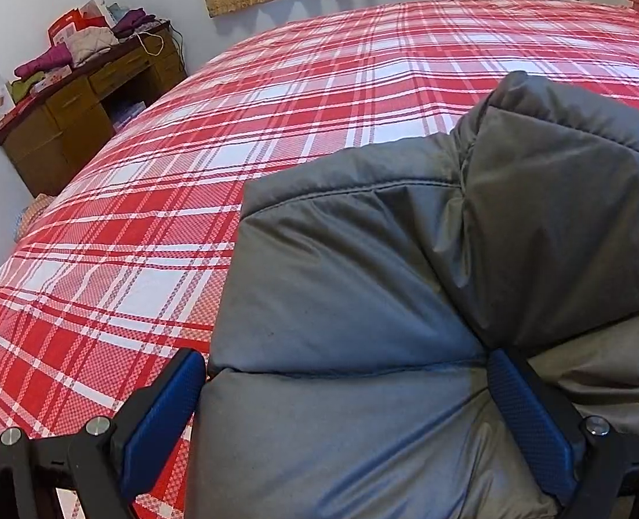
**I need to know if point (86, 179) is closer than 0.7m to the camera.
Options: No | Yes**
Yes

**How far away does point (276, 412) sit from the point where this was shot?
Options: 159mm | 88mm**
88mm

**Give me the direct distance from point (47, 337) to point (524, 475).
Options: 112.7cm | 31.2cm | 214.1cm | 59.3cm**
31.2cm

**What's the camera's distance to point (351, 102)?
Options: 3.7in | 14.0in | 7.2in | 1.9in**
14.0in

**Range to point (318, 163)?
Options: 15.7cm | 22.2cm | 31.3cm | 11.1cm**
11.1cm

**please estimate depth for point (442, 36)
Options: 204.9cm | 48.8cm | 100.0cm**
48.8cm

